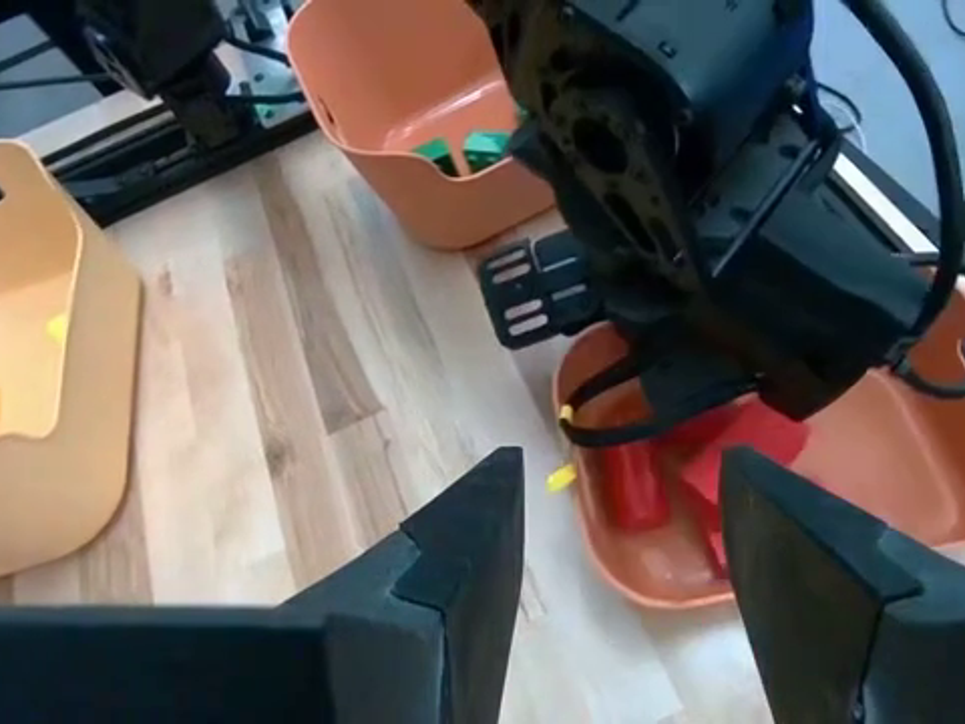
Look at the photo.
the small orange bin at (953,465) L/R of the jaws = Right
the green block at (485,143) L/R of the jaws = Left
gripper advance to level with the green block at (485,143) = 41 centimeters
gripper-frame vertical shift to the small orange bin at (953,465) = Down by 11 centimeters
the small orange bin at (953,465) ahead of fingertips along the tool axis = 21 centimeters
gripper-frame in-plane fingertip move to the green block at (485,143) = Left by 6 centimeters, then up by 4 centimeters
